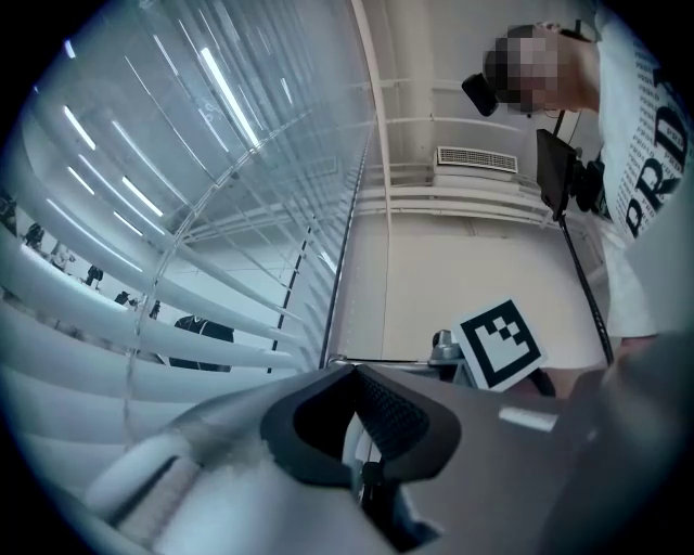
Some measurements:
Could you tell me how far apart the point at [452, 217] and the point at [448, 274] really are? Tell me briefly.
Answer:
Straight line: 3.3 feet.
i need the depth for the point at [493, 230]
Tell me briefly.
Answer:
Roughly 5.9 feet from the viewpoint.
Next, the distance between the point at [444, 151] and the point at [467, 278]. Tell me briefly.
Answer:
4.4 feet
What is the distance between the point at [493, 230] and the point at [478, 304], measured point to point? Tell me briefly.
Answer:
About 4.0 feet, straight-line.
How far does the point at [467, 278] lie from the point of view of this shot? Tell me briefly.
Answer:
5.1 feet, roughly.
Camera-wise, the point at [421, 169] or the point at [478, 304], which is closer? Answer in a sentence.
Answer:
That's the point at [478, 304].
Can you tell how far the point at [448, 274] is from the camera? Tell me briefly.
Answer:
About 5.3 feet.
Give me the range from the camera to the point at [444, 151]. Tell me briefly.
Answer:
Maybe 4.1 feet.
